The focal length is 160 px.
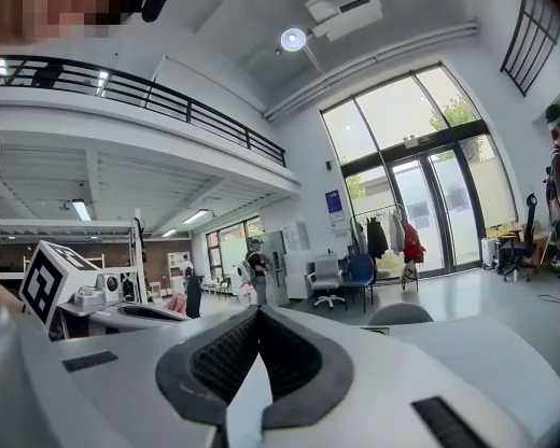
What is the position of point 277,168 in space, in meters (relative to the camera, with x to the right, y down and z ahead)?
(-0.043, -1.147, 3.263)

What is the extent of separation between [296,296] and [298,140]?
388.0 cm

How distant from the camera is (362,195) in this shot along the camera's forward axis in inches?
136.83

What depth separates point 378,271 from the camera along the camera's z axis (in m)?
3.253

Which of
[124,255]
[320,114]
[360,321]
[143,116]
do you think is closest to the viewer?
[143,116]

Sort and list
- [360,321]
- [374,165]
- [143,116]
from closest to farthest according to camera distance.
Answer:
[143,116], [360,321], [374,165]

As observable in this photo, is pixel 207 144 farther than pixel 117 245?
No

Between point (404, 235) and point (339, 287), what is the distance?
1.483m

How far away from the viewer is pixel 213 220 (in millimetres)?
5554

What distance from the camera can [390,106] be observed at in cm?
305.3

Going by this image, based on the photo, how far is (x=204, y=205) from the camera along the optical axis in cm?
389.8

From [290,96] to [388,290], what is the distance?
5013 millimetres

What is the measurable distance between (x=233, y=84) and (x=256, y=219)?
3.844 meters

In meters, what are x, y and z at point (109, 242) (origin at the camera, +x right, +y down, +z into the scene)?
(-6.186, 0.687, 4.042)

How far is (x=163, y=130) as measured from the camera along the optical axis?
1.510 m

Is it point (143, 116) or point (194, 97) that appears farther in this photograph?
point (194, 97)

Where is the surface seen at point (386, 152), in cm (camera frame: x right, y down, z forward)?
(237.5, -156.9, 316.5)

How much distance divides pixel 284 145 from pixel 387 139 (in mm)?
2561

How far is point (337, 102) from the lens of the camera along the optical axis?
375.4 cm

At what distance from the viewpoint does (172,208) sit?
3718 millimetres

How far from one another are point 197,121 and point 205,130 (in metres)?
0.666

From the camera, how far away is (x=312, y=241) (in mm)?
3750

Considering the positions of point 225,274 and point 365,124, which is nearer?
point 365,124
